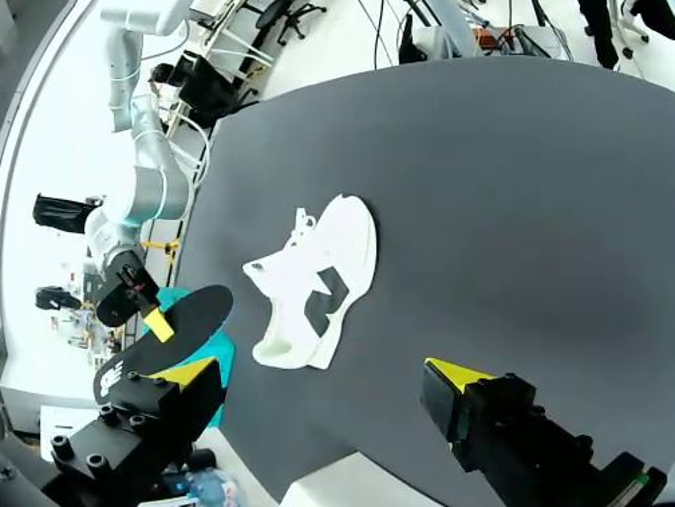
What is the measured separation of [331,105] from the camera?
570 mm

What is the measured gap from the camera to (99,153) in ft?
6.762

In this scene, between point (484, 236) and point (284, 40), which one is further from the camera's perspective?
point (284, 40)

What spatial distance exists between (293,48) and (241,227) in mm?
2679

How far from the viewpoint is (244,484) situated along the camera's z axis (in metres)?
1.727

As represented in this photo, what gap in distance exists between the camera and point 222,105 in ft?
7.271

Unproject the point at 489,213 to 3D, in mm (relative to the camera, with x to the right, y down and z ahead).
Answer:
(196, -51, 326)

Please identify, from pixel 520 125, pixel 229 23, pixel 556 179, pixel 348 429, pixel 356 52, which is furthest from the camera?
pixel 229 23

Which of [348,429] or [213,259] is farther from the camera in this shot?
[213,259]

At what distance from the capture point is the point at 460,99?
0.370 m

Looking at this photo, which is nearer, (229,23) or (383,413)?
(383,413)

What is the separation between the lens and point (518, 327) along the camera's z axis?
27.8 cm

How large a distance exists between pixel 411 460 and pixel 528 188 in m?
0.402

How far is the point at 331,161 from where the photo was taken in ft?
1.752

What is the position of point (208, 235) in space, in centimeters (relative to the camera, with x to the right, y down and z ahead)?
(-42.5, -6.1, 86.5)

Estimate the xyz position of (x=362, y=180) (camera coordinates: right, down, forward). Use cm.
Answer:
(4.3, -12.6, 47.6)

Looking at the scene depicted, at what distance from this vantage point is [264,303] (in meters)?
0.595

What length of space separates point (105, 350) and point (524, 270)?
13.114ft

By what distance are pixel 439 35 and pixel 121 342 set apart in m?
3.815

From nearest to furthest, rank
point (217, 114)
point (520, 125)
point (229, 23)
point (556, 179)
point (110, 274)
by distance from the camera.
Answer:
point (556, 179) < point (520, 125) < point (110, 274) < point (217, 114) < point (229, 23)

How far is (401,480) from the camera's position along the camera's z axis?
12.47 inches

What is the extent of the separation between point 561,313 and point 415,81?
435 millimetres

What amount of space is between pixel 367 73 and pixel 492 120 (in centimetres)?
30.4
